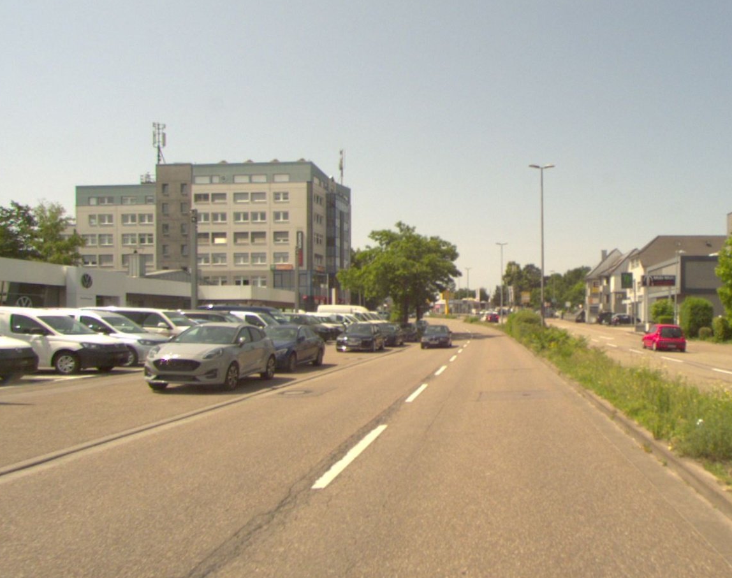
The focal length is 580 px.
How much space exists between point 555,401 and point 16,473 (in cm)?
841

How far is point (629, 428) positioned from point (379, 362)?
658 inches

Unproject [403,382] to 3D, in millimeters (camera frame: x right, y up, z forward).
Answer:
(1238, -2629, 16350)

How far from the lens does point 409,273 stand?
44602mm

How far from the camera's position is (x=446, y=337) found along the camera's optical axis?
1309 inches

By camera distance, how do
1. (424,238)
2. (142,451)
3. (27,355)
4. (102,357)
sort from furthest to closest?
(424,238) → (102,357) → (27,355) → (142,451)

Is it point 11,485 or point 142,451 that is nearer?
point 11,485

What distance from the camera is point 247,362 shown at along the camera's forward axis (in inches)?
588

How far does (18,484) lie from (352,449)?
362cm

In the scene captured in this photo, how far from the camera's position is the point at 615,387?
9.63m

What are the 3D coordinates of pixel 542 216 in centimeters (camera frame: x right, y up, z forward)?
(1024, 411, 3175)

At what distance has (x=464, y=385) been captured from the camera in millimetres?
14570

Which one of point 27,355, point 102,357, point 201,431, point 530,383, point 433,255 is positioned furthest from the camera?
point 433,255

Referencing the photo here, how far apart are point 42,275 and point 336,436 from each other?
103 ft

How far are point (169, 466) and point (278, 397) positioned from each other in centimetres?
652

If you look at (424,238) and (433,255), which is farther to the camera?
(424,238)

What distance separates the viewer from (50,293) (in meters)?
37.9

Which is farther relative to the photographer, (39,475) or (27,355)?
(27,355)

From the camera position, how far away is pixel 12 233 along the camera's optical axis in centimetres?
8728

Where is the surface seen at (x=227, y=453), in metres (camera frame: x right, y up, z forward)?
(-1.70, -2.21, 8.19)

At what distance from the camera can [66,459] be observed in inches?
324

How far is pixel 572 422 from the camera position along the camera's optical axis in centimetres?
857

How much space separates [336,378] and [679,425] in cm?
1258
